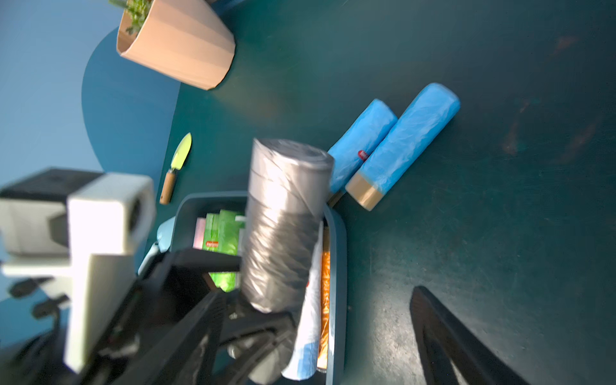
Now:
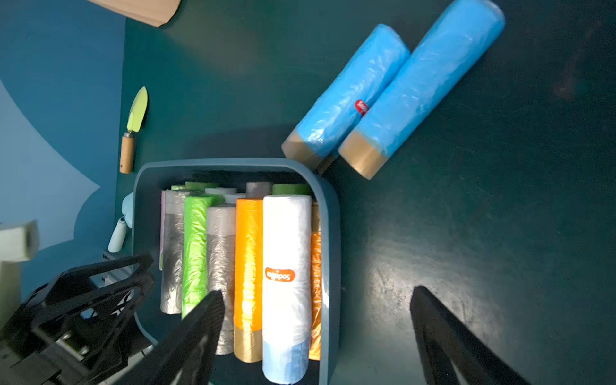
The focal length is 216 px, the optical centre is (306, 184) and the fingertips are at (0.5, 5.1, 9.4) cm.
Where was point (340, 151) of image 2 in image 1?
[346, 188]
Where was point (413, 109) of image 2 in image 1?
[400, 158]
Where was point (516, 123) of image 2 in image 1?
[478, 170]
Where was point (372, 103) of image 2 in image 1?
[370, 153]
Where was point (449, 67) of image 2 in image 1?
[424, 130]
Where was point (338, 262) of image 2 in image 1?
[344, 281]
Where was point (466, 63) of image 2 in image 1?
[436, 127]
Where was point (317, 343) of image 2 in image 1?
[324, 351]
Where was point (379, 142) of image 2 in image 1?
[375, 182]
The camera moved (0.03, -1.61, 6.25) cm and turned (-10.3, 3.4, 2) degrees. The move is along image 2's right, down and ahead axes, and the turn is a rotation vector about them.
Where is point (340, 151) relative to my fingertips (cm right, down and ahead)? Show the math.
In image 1: (346, 188)
Lens distortion: small
Corrected for the turn = (346, 188) rotated by (10.3, -3.4, -2) degrees = (333, 148)
Parallax in x = 333 − 340 = -7 px, too small to triangulate
Estimated depth ≈ 21.8 cm
Right of the camera ≈ 3.4 cm
Down from the camera ≈ -3.0 cm
From the fingertips = (right, down, depth) − fingertips = (3.4, -3.0, 21.8) − (0.5, 5.1, 9.4) = (2.9, -8.1, 12.4) cm
Is that point where the fingertips would close? no
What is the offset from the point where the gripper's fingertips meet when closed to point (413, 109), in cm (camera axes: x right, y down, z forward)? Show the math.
In image 1: (400, 158)
Lens distortion: small
Corrected for the turn = (400, 158) rotated by (10.3, -3.4, -2) degrees = (387, 115)
Parallax in x = 387 − 413 = -26 px
Pixels from centre = 387 − 306 = 81 px
Depth = (focal length × move right − pixels from centre × move ahead) / parallax = (216 × 0.03 − 81 × 6.25) / (-26) = (6.48 − 506.25) / (-26) = -499.77 / (-26) = 19.2 cm
Right of the camera ≈ 9.5 cm
Down from the camera ≈ -6.2 cm
From the fingertips = (right, down, depth) − fingertips = (9.5, -6.2, 19.2) − (0.5, 5.1, 9.4) = (9.0, -11.3, 9.8) cm
Is that point where the fingertips would close? no
